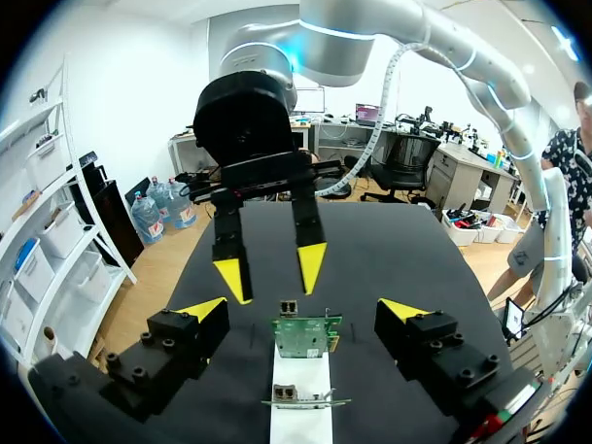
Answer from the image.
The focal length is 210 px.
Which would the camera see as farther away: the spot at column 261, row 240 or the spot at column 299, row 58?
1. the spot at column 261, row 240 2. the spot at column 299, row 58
1
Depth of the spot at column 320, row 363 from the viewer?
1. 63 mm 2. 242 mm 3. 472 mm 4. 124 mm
2
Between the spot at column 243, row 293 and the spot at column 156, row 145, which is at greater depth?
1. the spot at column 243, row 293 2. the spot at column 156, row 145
2
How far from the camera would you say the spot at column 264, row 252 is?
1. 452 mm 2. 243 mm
1
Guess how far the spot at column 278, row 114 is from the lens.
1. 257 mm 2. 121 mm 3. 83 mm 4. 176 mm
2
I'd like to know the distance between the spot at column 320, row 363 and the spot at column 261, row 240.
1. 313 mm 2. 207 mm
1
